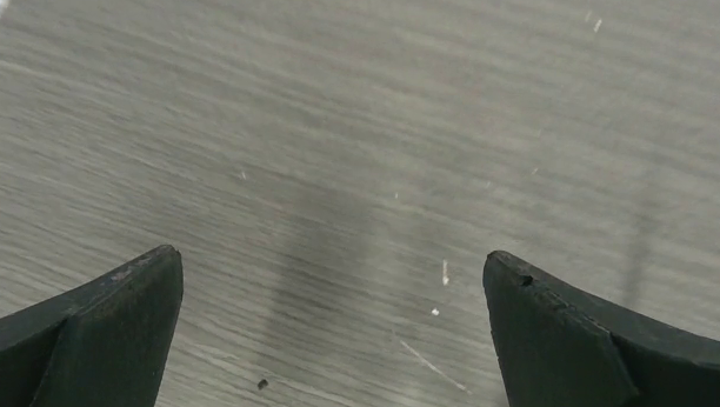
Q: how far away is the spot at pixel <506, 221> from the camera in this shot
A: ~23.2 cm.
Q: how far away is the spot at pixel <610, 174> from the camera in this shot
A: ~23.8 cm.
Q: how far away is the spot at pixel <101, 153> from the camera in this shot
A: ~22.9 cm.
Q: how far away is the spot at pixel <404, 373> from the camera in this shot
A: ~21.7 cm.
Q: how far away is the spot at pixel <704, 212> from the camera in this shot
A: ~23.7 cm.
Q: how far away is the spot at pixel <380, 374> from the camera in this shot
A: ~21.7 cm.
